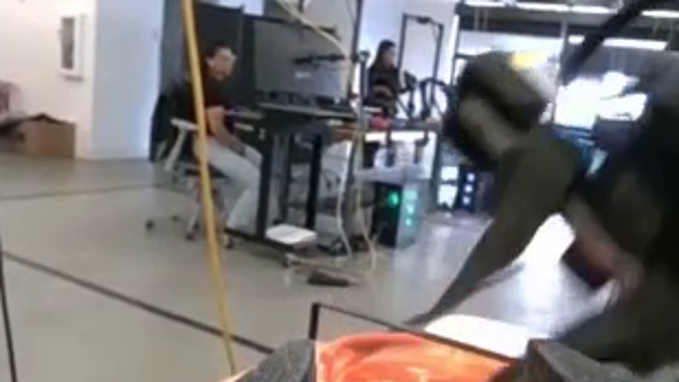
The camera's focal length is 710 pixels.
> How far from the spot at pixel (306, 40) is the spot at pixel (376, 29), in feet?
3.5
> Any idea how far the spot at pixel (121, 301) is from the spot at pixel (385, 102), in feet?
8.2
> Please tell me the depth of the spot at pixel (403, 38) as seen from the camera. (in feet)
18.3
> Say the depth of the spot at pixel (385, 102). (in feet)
17.0
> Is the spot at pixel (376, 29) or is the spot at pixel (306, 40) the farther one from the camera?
spot at pixel (376, 29)
